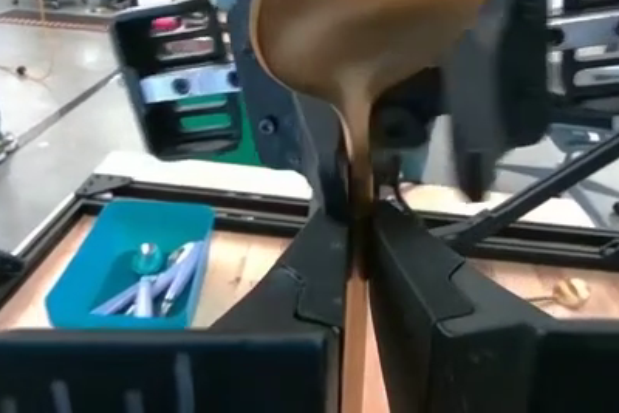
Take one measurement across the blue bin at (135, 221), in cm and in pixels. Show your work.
True span ≈ 14.0 cm
Edges: (68, 264), (206, 264)
Span in pixels = 206 − 68 = 138 px
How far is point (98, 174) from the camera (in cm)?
74.2
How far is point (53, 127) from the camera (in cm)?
298.2
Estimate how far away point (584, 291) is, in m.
0.597
